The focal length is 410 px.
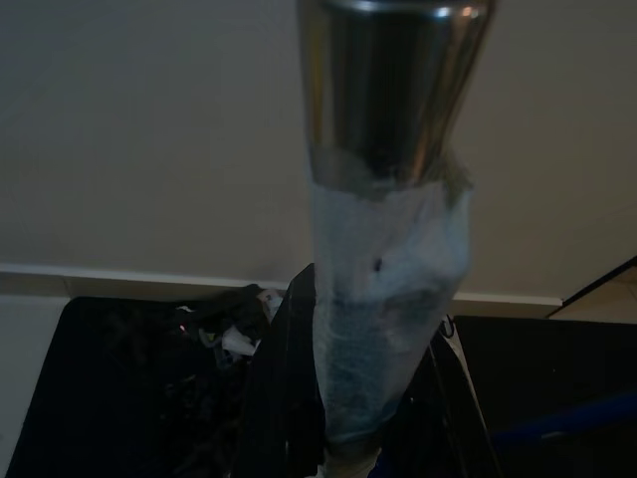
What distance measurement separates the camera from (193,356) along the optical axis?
33.72 inches

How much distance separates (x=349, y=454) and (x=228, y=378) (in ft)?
2.743

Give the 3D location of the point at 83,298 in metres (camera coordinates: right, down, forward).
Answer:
(-0.517, 0.132, 0.876)

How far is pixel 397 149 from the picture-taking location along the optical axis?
60 millimetres

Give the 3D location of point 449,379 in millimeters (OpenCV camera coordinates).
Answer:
(21, 23, 66)

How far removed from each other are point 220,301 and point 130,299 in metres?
0.206

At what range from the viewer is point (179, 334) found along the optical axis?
34.51 inches

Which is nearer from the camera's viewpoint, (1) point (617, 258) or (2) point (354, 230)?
(2) point (354, 230)

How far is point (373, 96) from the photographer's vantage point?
0.058 m

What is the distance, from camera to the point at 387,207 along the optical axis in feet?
0.203

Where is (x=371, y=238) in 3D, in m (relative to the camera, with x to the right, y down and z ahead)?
(0.008, 0.000, 0.063)

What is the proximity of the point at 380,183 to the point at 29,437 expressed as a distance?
35.37 inches

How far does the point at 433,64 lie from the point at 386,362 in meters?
0.043

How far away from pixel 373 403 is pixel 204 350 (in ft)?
2.875

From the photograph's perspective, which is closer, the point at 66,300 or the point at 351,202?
the point at 351,202

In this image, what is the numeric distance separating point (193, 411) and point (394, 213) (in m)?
0.834

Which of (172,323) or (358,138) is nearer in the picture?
(358,138)

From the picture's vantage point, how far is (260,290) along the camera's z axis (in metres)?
0.915

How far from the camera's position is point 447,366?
0.068m

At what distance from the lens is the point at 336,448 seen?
69mm

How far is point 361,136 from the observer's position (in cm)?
6.1
